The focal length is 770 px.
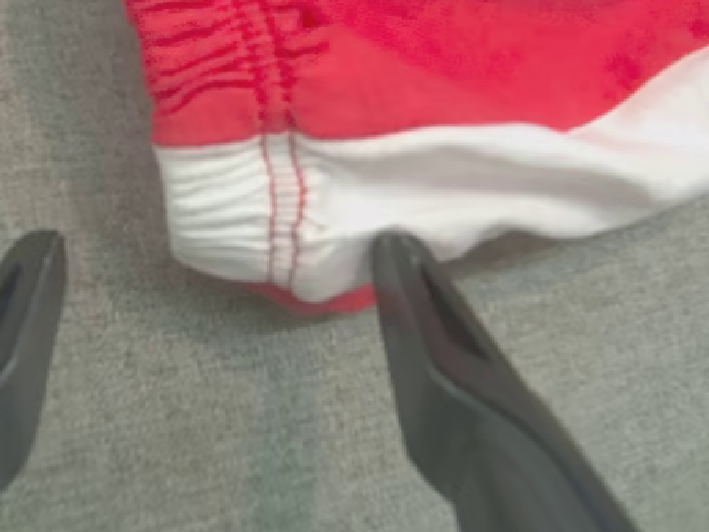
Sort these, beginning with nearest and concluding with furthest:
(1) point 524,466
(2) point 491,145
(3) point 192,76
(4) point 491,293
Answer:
(1) point 524,466 < (3) point 192,76 < (2) point 491,145 < (4) point 491,293

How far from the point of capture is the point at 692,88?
0.15 m

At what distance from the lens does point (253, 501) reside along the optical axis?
113mm

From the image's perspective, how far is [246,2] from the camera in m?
0.10

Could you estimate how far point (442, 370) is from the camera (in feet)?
0.28

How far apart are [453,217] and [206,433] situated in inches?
1.92

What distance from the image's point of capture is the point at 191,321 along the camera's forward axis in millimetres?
113

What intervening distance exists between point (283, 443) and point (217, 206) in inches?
1.52

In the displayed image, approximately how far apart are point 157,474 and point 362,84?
61mm

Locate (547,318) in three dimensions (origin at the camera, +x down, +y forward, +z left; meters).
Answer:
(0.010, 0.152, -0.035)

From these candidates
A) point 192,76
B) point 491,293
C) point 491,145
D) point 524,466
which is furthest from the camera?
point 491,293

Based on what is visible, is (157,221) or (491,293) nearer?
(157,221)

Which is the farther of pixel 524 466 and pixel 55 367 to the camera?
pixel 55 367

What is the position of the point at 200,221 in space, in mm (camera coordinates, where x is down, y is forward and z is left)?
(-6, 101, 20)

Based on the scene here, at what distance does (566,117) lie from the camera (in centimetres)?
13.4

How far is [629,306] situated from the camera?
165 mm

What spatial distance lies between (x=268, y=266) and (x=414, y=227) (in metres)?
0.02

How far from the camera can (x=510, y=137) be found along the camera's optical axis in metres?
0.12

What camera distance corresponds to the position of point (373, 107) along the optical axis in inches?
4.25

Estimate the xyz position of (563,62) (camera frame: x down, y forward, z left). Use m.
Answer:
(-0.034, 0.136, -0.034)

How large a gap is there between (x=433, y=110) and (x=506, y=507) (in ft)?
0.19

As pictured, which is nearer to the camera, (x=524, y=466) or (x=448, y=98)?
(x=524, y=466)

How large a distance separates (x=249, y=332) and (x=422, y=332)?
0.118 feet
